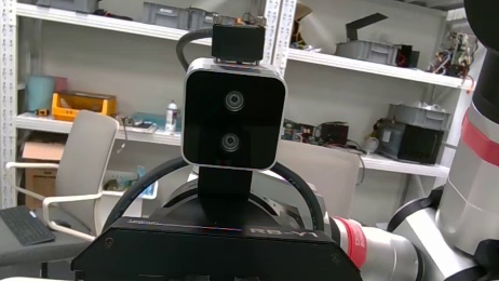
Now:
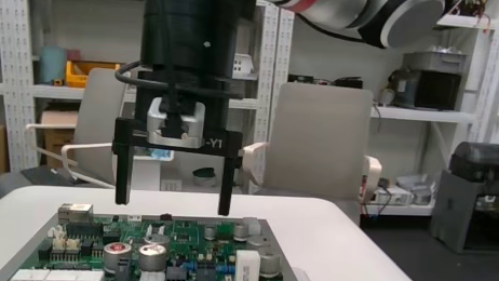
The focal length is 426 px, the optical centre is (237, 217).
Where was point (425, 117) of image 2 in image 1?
[407, 169]
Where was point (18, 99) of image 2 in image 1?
[0, 129]
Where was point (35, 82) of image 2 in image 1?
[18, 112]
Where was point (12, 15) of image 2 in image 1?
[0, 45]
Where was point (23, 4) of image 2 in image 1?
[11, 35]
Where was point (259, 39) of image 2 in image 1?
hidden
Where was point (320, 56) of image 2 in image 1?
[308, 100]
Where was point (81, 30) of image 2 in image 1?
[70, 59]
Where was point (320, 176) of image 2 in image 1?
hidden
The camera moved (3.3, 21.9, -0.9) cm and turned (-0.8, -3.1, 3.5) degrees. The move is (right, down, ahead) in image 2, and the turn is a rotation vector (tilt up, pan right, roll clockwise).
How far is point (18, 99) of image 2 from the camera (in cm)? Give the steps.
Same point in image 1: (0, 129)
Lens distortion: small
With the camera's turn undone = (0, 129) rotated by (0.8, 3.1, -3.5) degrees = (24, 139)
Shift in y = 139 - 99 = 40 px
Pixels from centre = 139 - 217 = -78 px
Depth = (focal length × move down - pixels from centre × move ahead) / shift = (426 × 21.9 - (-78) × (-0.9)) / 40 = (9329.4 - 70.2) / 40 = 9259.2 / 40 = 231.5 cm
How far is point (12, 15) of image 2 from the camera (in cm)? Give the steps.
Same point in image 1: (0, 45)
Lens distortion: small
With the camera's turn undone = (0, 45) rotated by (0.8, 3.1, -3.5) degrees = (18, 57)
Shift in y = 57 - 15 = 42 px
Pixels from centre = 57 - 217 = -160 px
Depth = (focal length × move down - pixels from centre × move ahead) / shift = (426 × 21.9 - (-160) × (-0.9)) / 42 = (9329.4 - 144) / 42 = 9185.4 / 42 = 218.7 cm
